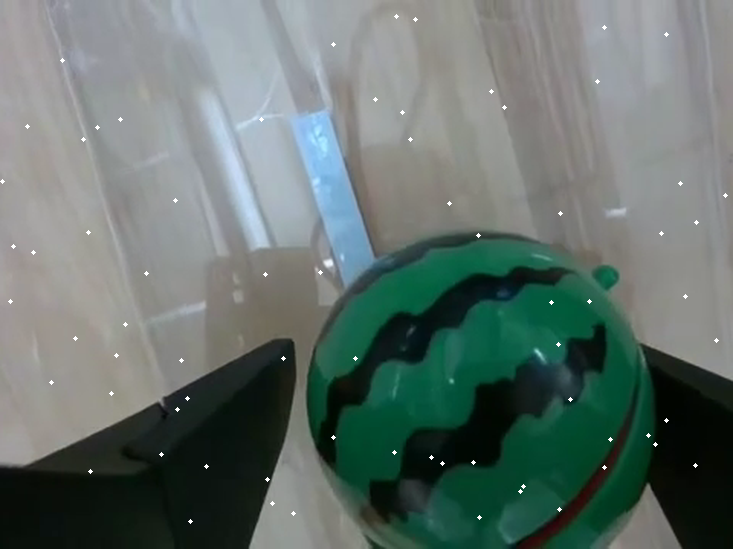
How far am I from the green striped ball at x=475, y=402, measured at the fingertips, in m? 0.040 meters
